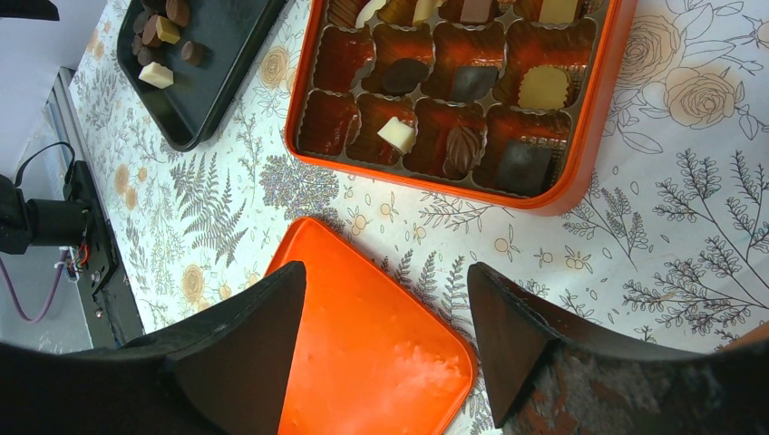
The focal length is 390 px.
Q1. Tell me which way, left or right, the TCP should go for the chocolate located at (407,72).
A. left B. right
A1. B

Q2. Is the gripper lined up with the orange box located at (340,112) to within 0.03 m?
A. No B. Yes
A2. A

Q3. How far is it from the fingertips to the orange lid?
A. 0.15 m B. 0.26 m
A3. A

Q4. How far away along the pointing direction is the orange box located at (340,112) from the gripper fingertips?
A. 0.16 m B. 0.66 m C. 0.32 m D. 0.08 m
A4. A

